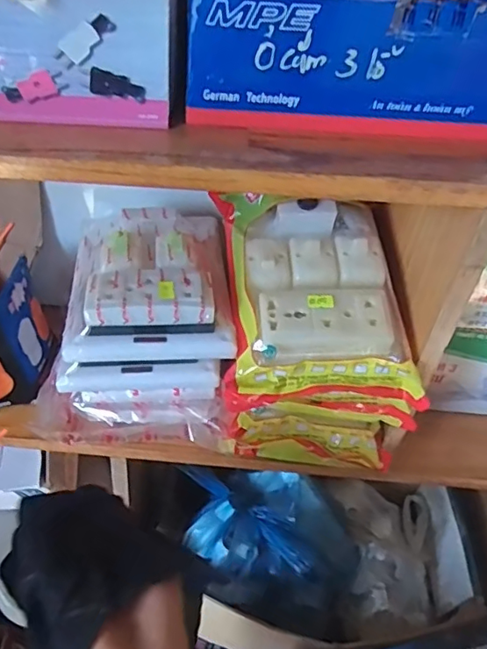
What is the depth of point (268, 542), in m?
0.680
